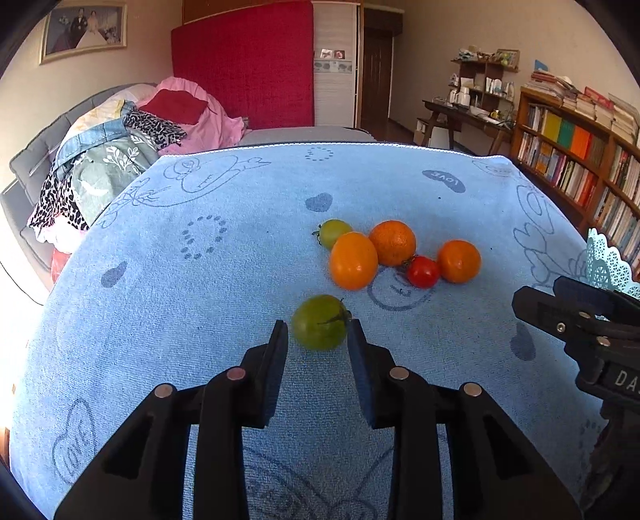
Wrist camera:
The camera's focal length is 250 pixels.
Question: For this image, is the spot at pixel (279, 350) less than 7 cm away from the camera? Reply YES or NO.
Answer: NO

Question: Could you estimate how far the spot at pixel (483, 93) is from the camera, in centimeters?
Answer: Roughly 140.3 cm from the viewpoint.

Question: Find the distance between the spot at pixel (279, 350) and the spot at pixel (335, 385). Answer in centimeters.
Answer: The distance is about 6.0 cm.

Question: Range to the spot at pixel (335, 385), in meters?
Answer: Its depth is about 0.133 m.

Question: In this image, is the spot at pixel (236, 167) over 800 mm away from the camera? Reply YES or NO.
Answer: NO

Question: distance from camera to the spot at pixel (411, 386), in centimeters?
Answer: About 6.5 cm from the camera.

